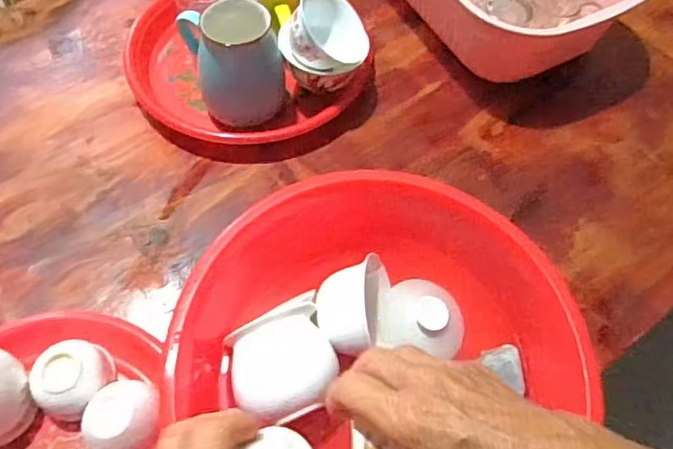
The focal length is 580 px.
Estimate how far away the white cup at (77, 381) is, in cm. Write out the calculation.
Opposite edges: (102, 347), (43, 412)
True size: about 6.3 cm
Apparent size = sqrt((102 - 43)^2 + (412 - 347)^2) = 88 px
Distance from the camera = focal length * true size / apparent size = 580 * 6.3 / 88 = 41.5 cm
